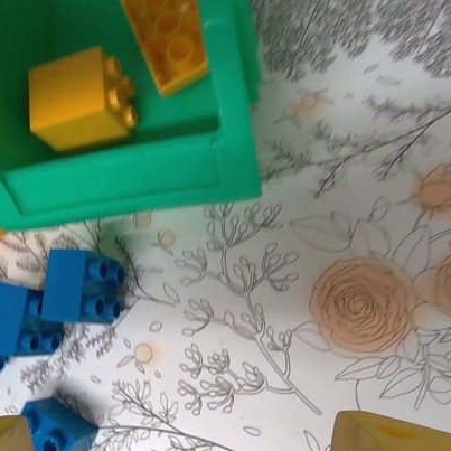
To line up the gripper with the small blue lego at (63, 438), which way, right or left, should the gripper be moved in the camera's view?
Options: right | left

left

In the camera's view, would moving the gripper a little to the right bring it sideways nearer to the small blue lego at (63, 438)?
Options: yes | no

no

